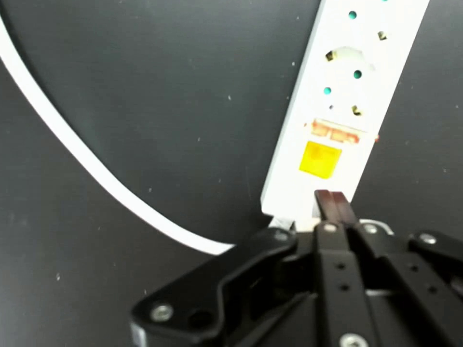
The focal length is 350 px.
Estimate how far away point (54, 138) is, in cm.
23.6
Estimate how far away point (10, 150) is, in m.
0.238
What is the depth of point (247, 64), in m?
0.220
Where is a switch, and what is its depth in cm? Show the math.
Location: (320, 160)
Edges: (303, 154), (335, 165)
Apparent size = √((335 − 303)² + (165 − 154)²) = 34 px
Actual size ≈ 1.9 cm
Depth = focal length × actual size / apparent size = 350 × 1.9 / 34 = 19.6 cm
